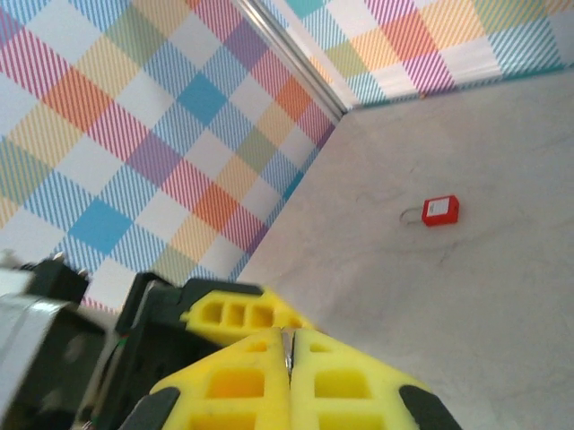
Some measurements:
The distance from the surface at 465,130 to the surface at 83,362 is 0.64 metres.
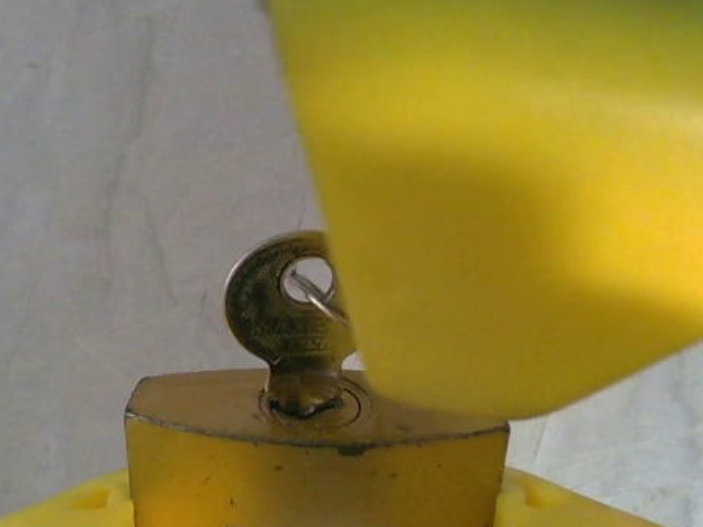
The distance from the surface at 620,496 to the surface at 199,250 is 0.24 metres.
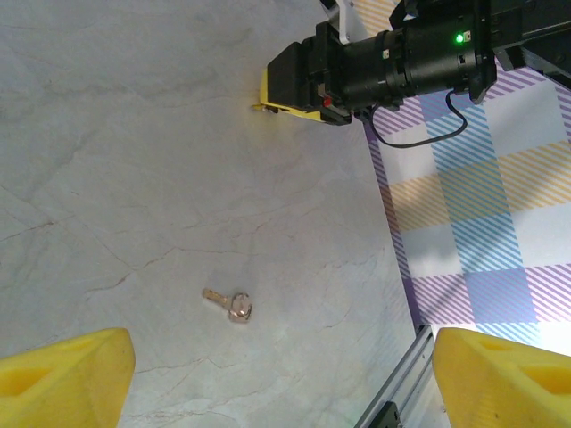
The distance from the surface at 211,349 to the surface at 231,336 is 0.02 metres.
